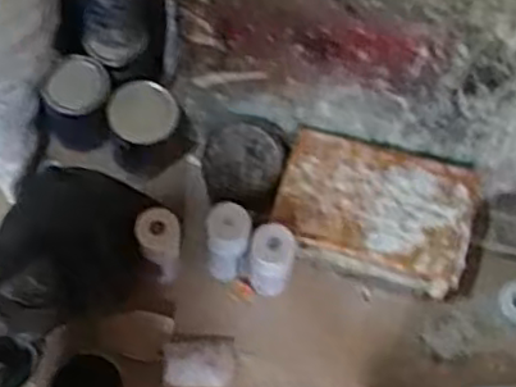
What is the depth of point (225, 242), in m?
1.164
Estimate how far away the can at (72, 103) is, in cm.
130.1
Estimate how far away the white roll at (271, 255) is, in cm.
118.7
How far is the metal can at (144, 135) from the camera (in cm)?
127.5
